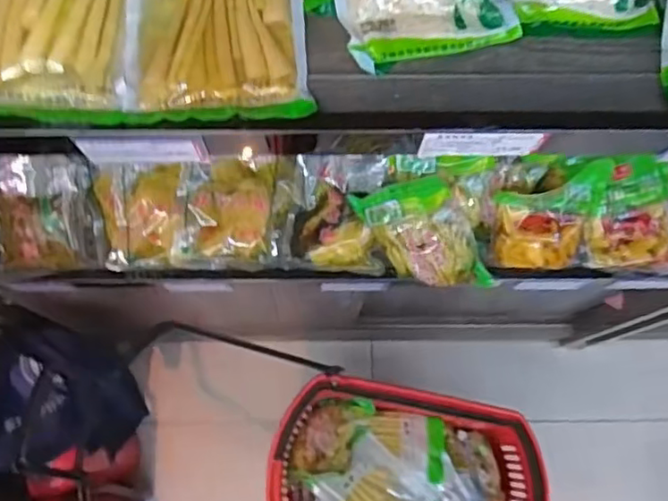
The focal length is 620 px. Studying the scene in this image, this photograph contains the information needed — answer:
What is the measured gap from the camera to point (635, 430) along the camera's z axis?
1767mm

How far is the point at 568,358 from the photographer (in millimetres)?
1828

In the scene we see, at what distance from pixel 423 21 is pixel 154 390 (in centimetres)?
122.9

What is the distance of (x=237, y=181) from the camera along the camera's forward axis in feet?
2.988

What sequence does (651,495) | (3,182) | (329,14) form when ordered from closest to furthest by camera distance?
(329,14)
(3,182)
(651,495)

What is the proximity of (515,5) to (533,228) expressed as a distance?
0.454 meters

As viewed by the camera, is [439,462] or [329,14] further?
[439,462]

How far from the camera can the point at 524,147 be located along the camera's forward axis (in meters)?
0.492

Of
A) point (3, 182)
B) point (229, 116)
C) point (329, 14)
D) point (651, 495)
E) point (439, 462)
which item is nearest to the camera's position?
point (229, 116)

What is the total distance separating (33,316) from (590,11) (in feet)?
3.047

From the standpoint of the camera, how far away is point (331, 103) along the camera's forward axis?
486 millimetres

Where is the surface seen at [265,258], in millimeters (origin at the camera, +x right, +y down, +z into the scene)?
(-105, 10, 922)

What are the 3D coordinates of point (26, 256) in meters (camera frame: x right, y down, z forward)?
(-0.451, 0.008, 0.886)

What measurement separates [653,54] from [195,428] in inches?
51.36

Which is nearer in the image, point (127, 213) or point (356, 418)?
point (127, 213)

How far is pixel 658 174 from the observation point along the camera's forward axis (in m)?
0.904

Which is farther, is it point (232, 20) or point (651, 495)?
point (651, 495)

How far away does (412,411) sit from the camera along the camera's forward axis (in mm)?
1180

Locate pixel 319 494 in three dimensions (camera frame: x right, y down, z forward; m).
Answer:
(-0.029, 0.438, 1.132)

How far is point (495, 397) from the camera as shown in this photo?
6.452 ft

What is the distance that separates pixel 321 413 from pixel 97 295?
0.462 meters

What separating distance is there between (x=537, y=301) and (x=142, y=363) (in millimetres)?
923

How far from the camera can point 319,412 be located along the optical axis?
3.863 feet
